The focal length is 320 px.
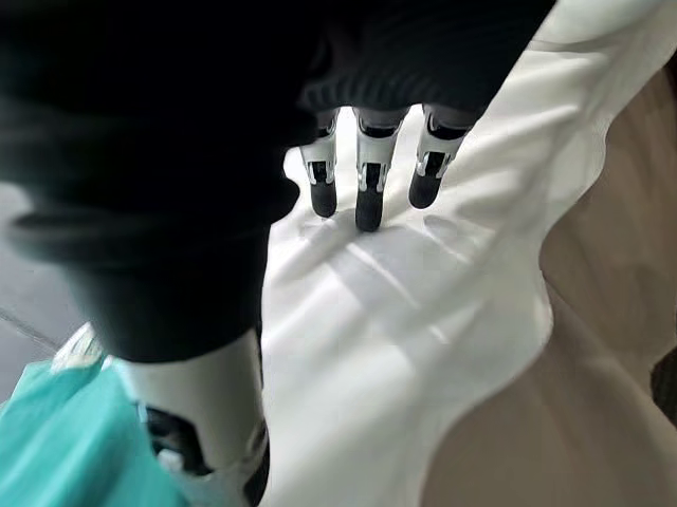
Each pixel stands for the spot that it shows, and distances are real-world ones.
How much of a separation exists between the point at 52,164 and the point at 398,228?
0.544 ft

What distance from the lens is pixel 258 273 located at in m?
0.065

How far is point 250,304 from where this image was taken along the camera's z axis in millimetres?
66

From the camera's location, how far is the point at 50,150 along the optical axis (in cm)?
4.1

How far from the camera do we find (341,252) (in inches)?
7.33

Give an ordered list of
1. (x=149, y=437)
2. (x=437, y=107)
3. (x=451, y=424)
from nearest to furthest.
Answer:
1. (x=149, y=437)
2. (x=437, y=107)
3. (x=451, y=424)

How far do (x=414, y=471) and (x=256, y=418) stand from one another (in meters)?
0.116

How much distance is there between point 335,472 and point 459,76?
0.515 ft

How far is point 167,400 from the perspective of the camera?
62mm

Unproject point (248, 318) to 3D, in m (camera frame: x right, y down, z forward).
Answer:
(-0.017, 0.011, 0.066)

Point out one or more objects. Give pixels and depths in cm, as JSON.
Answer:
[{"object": "white sheet", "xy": [402, 318], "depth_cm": 17.0}, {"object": "teal shirt", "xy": [53, 445], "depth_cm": 15.2}]

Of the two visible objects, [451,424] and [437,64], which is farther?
[451,424]

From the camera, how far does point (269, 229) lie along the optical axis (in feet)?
0.209

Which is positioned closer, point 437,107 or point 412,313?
point 437,107

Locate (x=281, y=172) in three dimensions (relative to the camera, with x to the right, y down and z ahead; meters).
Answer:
(-0.009, -0.018, 0.061)

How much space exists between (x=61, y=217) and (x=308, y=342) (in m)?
0.134

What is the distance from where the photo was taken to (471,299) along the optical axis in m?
0.171

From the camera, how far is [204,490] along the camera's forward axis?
7.1 cm
